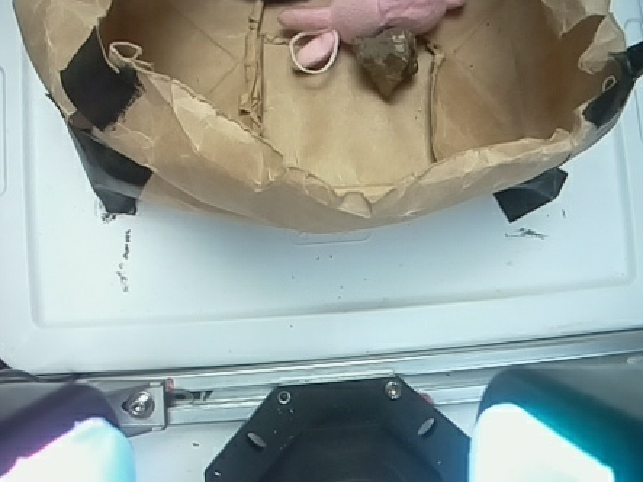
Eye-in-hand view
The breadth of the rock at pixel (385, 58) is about 30 millimetres.
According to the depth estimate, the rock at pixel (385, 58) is 257 millimetres from the camera.
